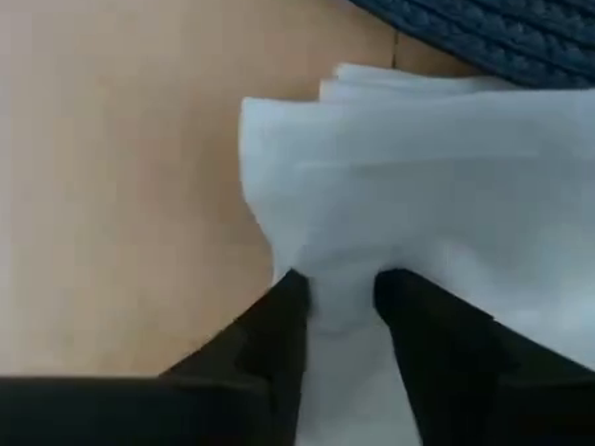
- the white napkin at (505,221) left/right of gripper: right
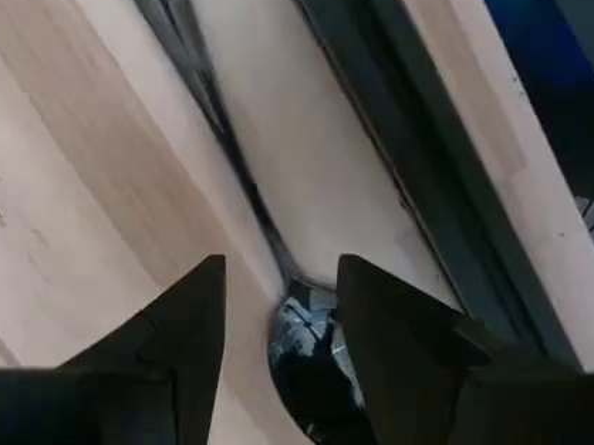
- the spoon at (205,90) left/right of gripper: left
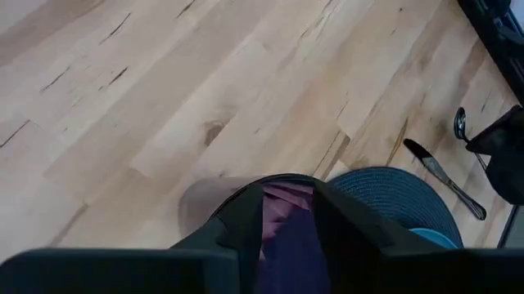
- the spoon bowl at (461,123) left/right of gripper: right
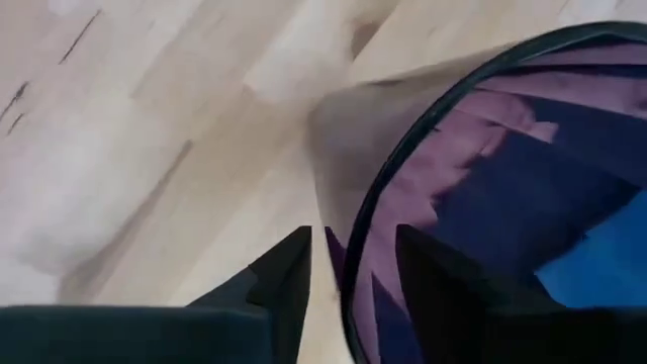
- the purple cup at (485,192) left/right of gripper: right
